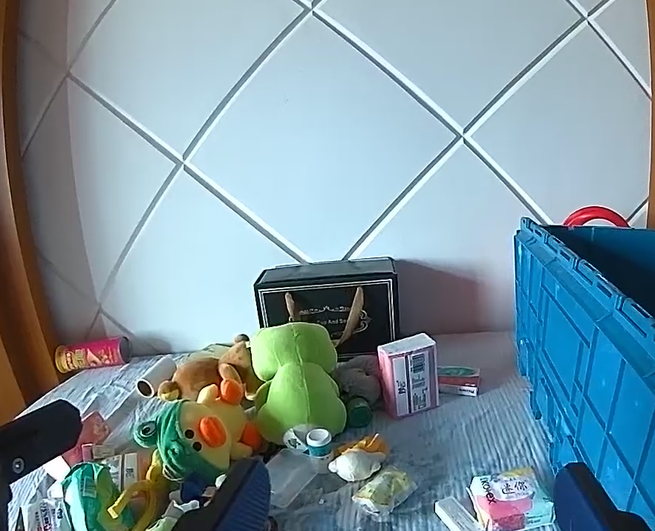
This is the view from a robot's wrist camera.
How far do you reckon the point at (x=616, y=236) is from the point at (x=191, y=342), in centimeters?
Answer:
Measured point to point, the point at (x=616, y=236) and the point at (x=191, y=342) are 94.5cm apart.
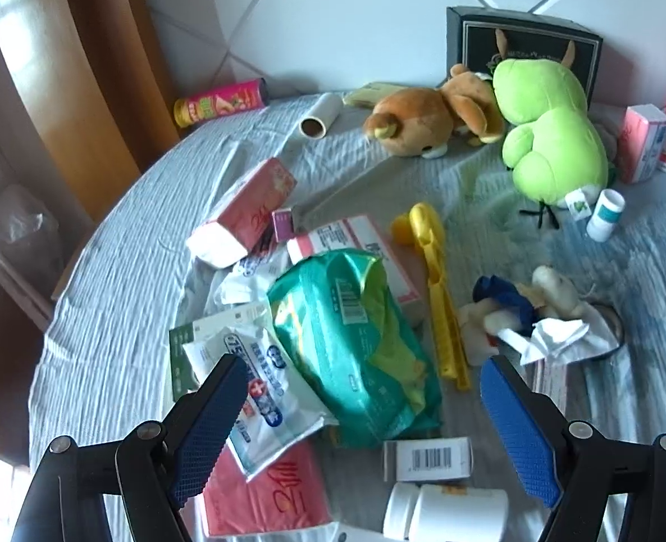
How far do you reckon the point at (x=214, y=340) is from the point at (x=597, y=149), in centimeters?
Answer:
Measured point to point, the point at (x=214, y=340) and the point at (x=597, y=149) are 43.3cm apart.
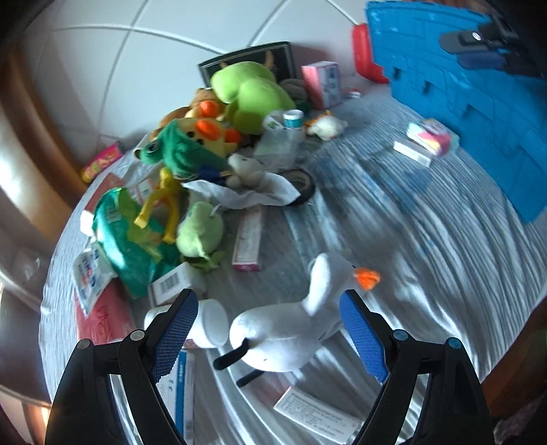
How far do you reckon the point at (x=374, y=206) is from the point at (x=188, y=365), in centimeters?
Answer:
Measured point to point, the point at (x=374, y=206) and the point at (x=188, y=365) are 28.1cm apart.
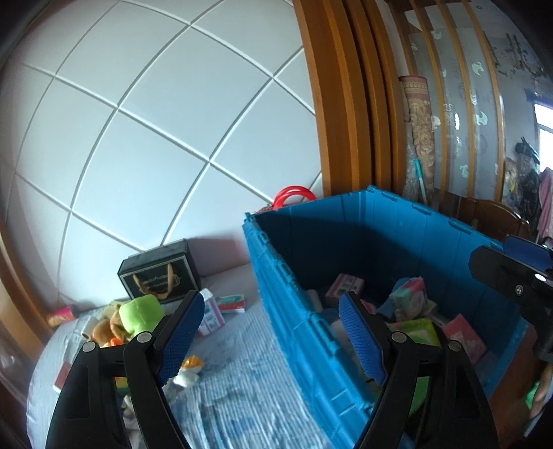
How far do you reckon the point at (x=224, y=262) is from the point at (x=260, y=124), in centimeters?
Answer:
Measured point to point, the point at (x=224, y=262) and the point at (x=260, y=124) are 57.5cm apart.
